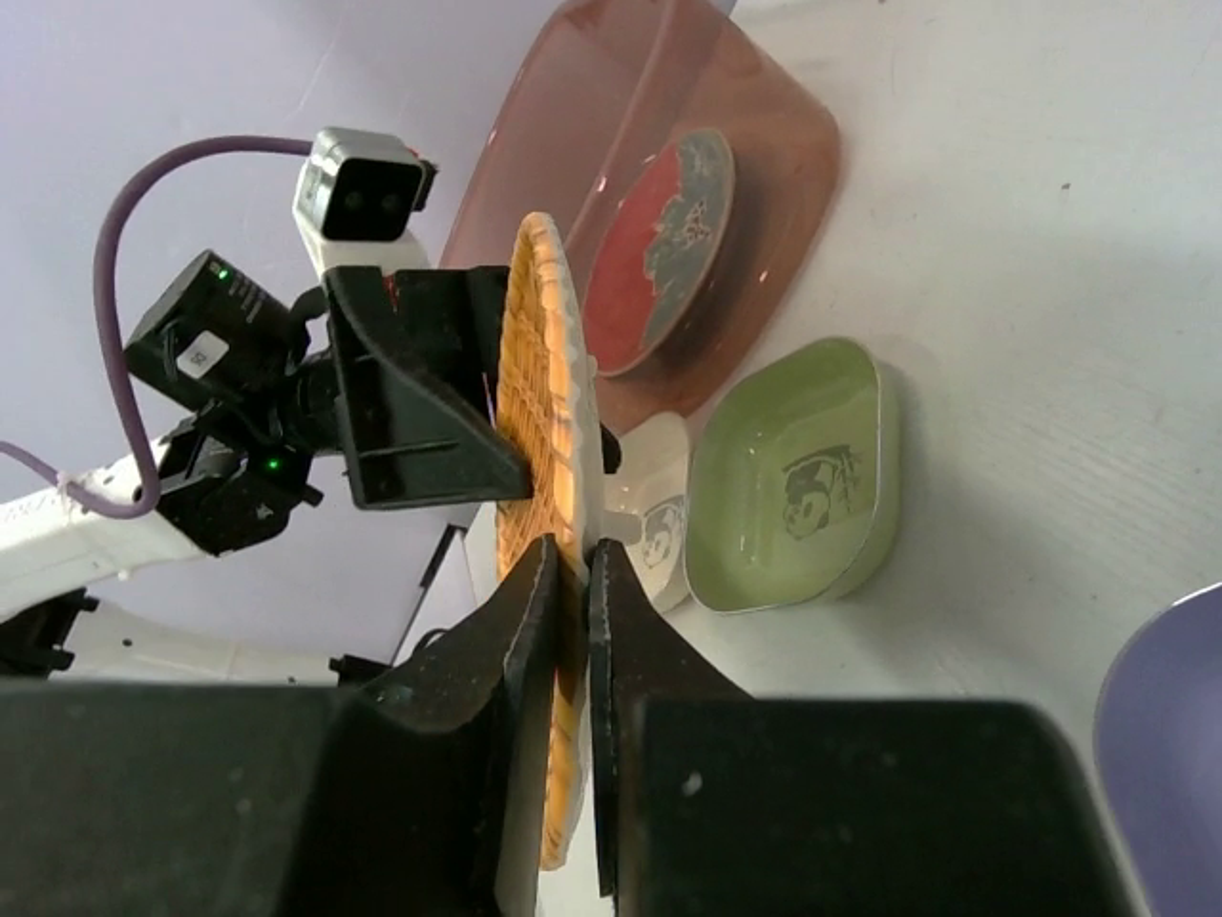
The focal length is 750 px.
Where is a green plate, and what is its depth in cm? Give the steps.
Position in the image: (795, 467)
Opposite edges: (792, 356), (792, 602)
Size in the image = 602 - 356 = 246 px
Real size ~ 13.5 cm
Depth = focal length * real size / size in the image = 750 * 13.5 / 246 = 41.2 cm
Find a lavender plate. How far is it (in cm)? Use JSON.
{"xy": [1159, 702], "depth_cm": 23.0}
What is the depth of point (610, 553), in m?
0.130
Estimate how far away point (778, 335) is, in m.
0.493
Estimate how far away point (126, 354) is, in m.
0.346
